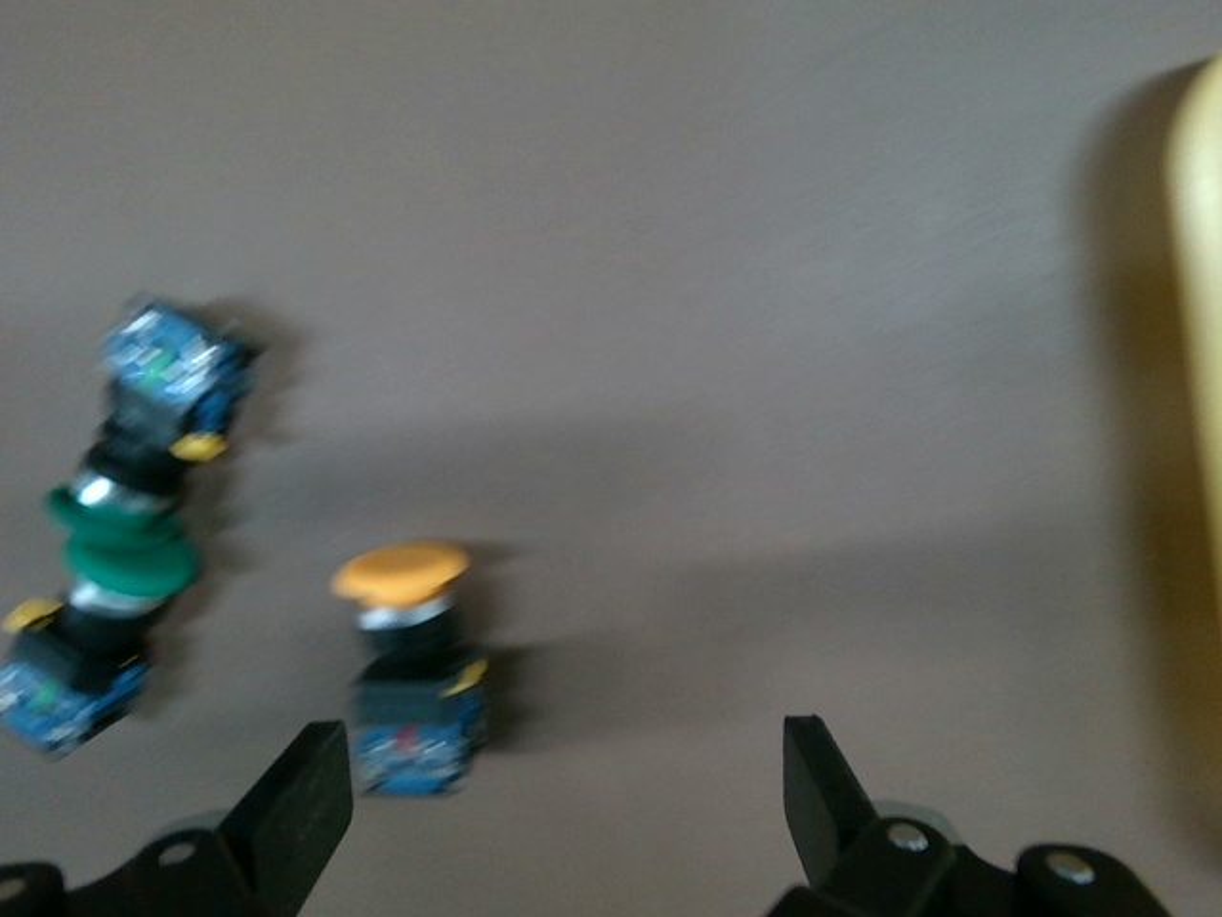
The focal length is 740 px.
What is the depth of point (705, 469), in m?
0.246
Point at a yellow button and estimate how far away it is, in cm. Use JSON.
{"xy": [396, 574], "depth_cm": 23.3}
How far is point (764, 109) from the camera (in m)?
0.231
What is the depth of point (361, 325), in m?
0.253
